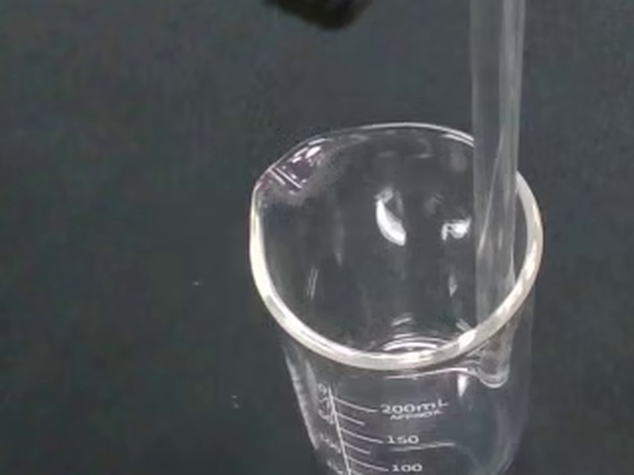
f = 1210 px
Query: Work out how far the surface at (601, 224) is from the camera's viewpoint.
Result: approx. 15.4 inches
Query: Say the depth of the surface at (294, 105).
Result: approx. 17.2 inches
Query: distance from the surface at (472, 40) to the surface at (601, 224)?
Result: approx. 3.6 inches
Query: Estimate the distance from the camera to the surface at (220, 153).
Result: approx. 16.8 inches
Query: Estimate how far from the lens the surface at (417, 167) is.
Result: approx. 12.0 inches
Query: How far away does the surface at (127, 450) sit from the point where this was shot?
Result: approx. 14.4 inches
Query: Depth of the surface at (181, 365) from the viewer?
Result: approx. 15.0 inches
Query: Depth estimate for the surface at (472, 40), please.
Result: approx. 17.4 inches
